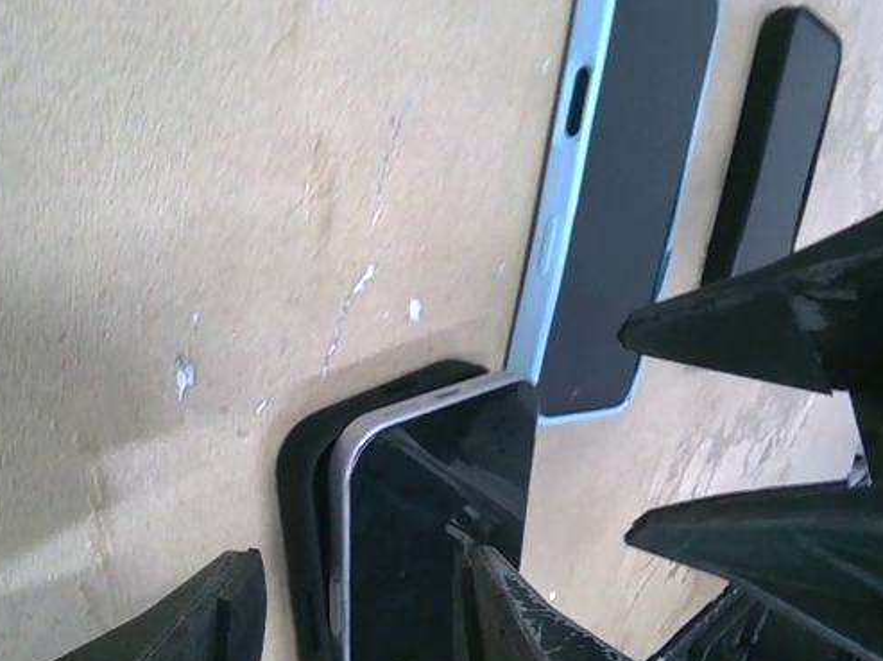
[request] What is the depth value of the phone case at column 307, row 507? A rough figure will do. Reply in plain English.
[reply] 7 inches.
[request] In this wrist-cam shot, is the phone case at column 307, row 507 on the left or the right side of the fingers? Reply in plain English.
[reply] Left, no doubt.
